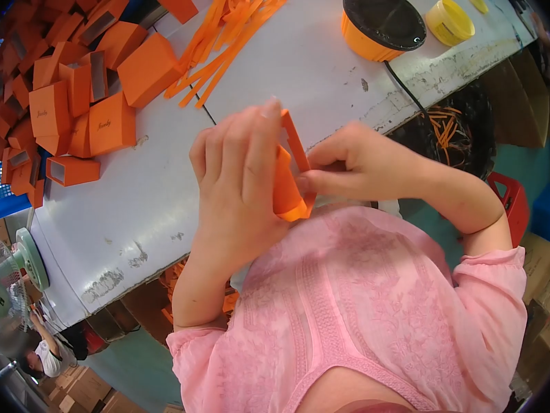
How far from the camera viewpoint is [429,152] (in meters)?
0.500

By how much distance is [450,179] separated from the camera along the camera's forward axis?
0.157 m

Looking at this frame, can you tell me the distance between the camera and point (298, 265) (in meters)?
0.255

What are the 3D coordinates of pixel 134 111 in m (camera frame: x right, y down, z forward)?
(-0.232, -0.156, 0.267)

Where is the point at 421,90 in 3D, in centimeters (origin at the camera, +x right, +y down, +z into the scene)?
(23.0, -17.9, 23.4)

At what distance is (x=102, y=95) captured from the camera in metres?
0.247

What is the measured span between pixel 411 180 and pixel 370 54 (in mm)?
197

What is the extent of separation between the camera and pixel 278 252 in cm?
31.0

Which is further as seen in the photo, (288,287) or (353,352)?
(288,287)

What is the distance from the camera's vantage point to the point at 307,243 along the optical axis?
0.294 m

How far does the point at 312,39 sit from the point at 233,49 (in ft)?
0.385

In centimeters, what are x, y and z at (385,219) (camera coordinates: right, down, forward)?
(16.6, 2.0, 28.9)

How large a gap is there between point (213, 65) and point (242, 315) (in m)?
0.341

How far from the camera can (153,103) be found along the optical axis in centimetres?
26.5

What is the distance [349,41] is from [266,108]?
22.8 centimetres

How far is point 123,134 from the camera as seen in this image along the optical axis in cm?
24.7

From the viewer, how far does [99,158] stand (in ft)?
0.957

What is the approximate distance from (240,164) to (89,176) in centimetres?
38.6

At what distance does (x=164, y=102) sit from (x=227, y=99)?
10.5cm
